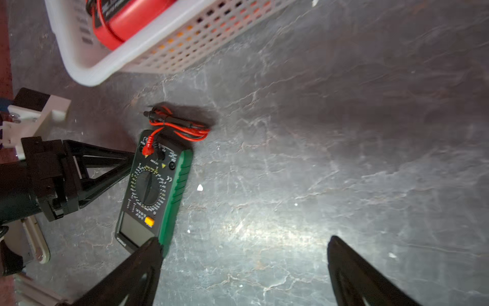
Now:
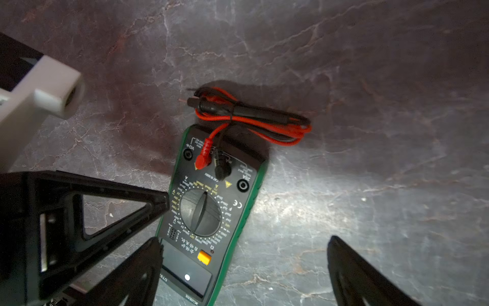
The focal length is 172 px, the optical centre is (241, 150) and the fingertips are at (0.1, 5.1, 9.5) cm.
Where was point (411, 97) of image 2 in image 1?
[313, 134]
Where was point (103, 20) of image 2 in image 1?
[122, 87]
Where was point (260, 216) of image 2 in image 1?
[229, 223]
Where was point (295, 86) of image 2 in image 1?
[245, 129]
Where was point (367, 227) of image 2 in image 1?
[301, 225]
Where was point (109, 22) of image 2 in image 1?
[127, 89]
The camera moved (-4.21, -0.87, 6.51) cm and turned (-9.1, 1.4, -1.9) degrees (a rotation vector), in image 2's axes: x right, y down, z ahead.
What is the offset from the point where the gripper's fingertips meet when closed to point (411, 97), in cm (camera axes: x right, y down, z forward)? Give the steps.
In image 1: (313, 134)
Lens distortion: small
With the camera's turn undone = (313, 134) rotated by (9.1, -1.4, 1.9) degrees = (311, 109)
Shift in x = 311 - 411 = -100 px
Pixels from centre = 311 - 241 = 70 px
Depth = (focal length * move right - pixels from centre * move ahead) / shift = (172 * (-4.21) - 70 * 6.51) / (-100) = (-724.12 - 455.7) / (-100) = -1179.82 / (-100) = 11.8 cm
Right of the camera ~ 11.8 cm
Down from the camera ~ -3.4 cm
From the fingertips = (right, down, depth) - fingertips = (11.8, -3.4, 11.8) - (0.1, 5.1, 9.5) = (11.7, -8.5, 2.3) cm
Is that point where the fingertips would close? no
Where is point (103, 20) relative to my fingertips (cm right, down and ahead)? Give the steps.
In image 1: (122, 87)
Lens distortion: small
With the camera's turn undone = (122, 87) rotated by (9.1, -1.4, 1.9) degrees = (109, 48)
Shift in y = 48 - 20 = 28 px
Pixels from centre = 48 - 150 = -102 px
Depth = (focal length * move down - pixels from centre * move ahead) / shift = (172 * (-0.87) - (-102) * 6.51) / 28 = (-149.64 - (-664.02)) / 28 = 514.38 / 28 = 18.4 cm
Right of the camera ~ -14.9 cm
Down from the camera ~ -13.0 cm
From the fingertips = (right, down, depth) - fingertips = (-14.9, -13.0, 18.4) - (0.1, 5.1, 9.5) = (-15.0, -18.1, 8.9) cm
Is that point where the fingertips would close? no
